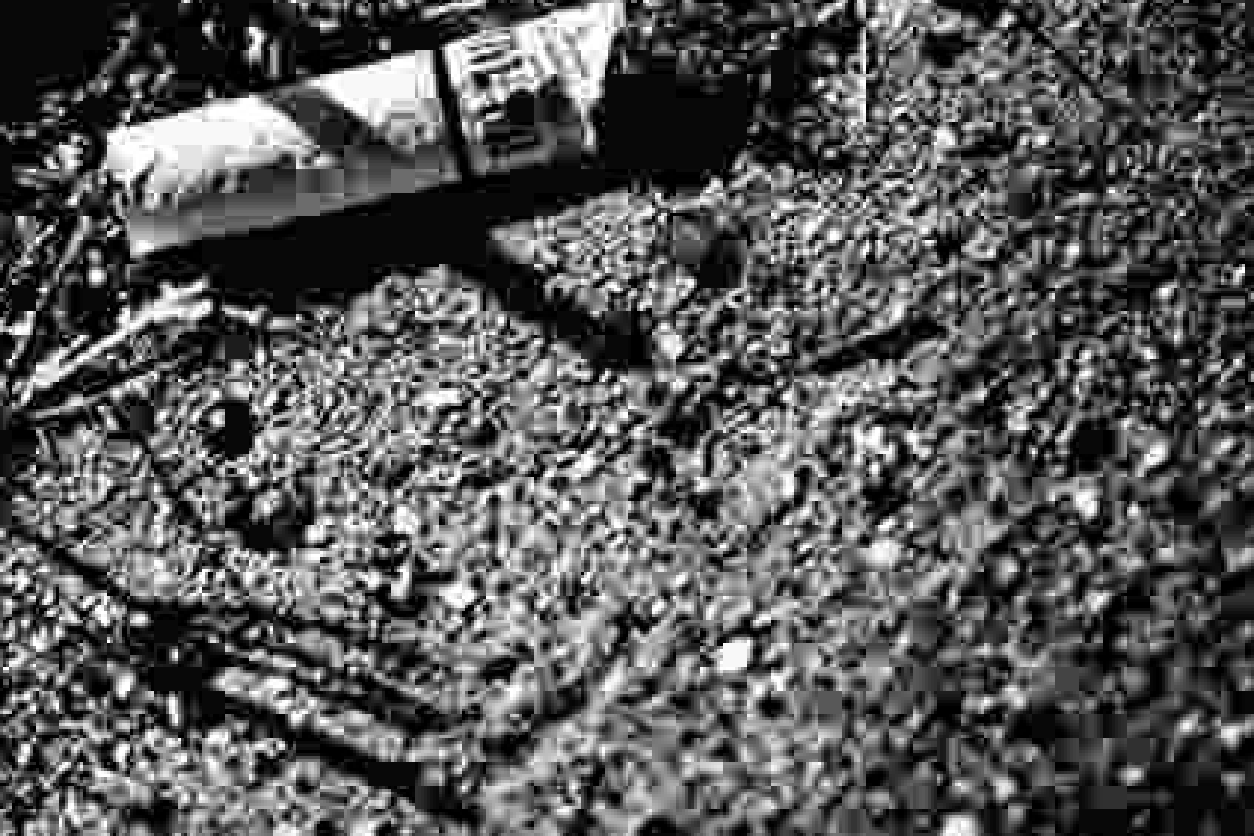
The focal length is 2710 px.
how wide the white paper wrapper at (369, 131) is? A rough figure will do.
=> 0.02 metres.
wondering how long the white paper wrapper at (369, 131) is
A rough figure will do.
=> 0.08 metres.
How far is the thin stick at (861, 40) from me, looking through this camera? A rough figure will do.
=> 0.43 metres.
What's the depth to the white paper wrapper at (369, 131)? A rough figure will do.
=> 0.43 metres.
